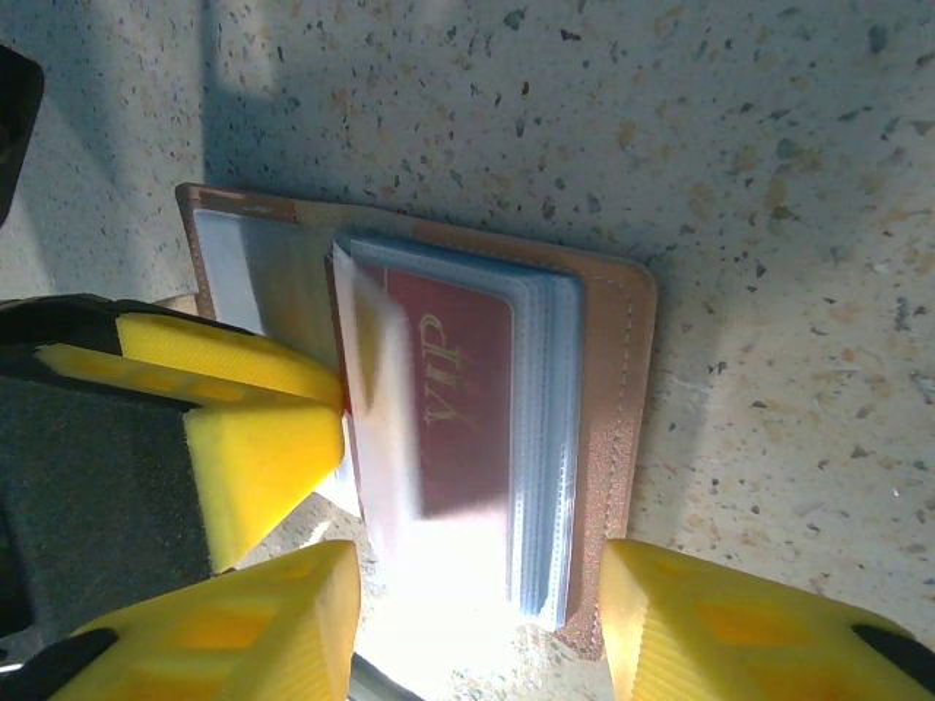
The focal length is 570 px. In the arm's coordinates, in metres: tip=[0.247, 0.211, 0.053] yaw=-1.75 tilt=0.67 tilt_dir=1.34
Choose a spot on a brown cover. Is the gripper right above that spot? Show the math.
Brown cover: pixel (621, 380)
Going straight down, the gripper lands at: (588, 462)
Error right in the image ≈ 0.003 m
Error up in the image ≈ 0.018 m
Image right, in the arm's axes = (cos(yaw), sin(yaw)) = (cos(-1.75), sin(-1.75)) = (-0.178, -0.984)
Image up, in the arm's axes = (-sin(yaw), cos(yaw)) = (0.984, -0.178)
Move = error right · image right + error up · image up = 0.003 · (-0.178, -0.984) + 0.018 · (0.984, -0.178) = (0.017, -0.006) m
Goal = tip + move = (0.247, 0.211) + (0.017, -0.006) = (0.264, 0.205) m
Length of the move = √(0.017² + (-0.006)²) = 0.018 m
Lined up (within 0.02 m)? 0.018 < 0.02, so yes
